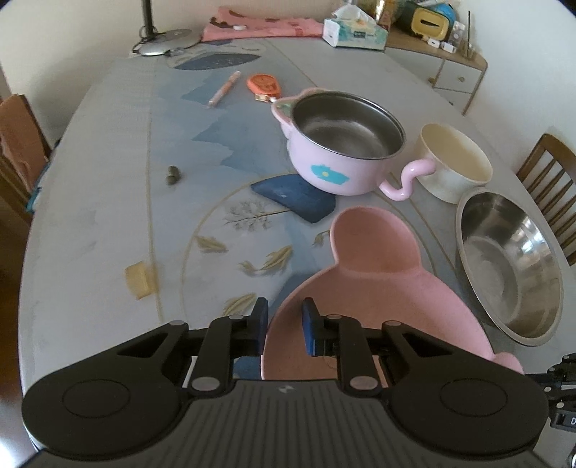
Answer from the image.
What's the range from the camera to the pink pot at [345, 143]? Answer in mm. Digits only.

301

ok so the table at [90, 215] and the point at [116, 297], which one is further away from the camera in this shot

table at [90, 215]

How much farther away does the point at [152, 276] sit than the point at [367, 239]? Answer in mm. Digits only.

39

